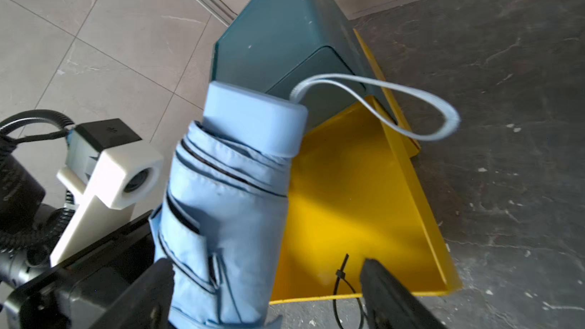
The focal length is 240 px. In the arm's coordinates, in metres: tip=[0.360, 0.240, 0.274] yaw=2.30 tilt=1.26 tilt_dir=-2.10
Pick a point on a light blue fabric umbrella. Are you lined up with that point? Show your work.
Light blue fabric umbrella: at (217, 222)
Where the gripper would land if lowered vertically: (451, 310)
Gap right in the image ~ -0.028 m
Gap up in the image ~ 0.021 m
Image right, in the arm's axes = (cos(yaw), sin(yaw)) = (cos(2.30), sin(2.30)) = (-0.666, 0.746)
Image up, in the arm's axes = (-sin(yaw), cos(yaw)) = (-0.746, -0.666)
Move = gap right * image right + gap up * image up = -0.028 * (-0.666, 0.746) + 0.021 * (-0.746, -0.666) = (0.003, -0.035) m
Target = tip + move = (0.360, 0.240) + (0.003, -0.035) = (0.363, 0.205) m
Distance to move = sqrt(0.003**2 + (-0.035)**2) = 0.035 m
Lined up (within 0.02 m)? 0.035 >= 0.02, so no
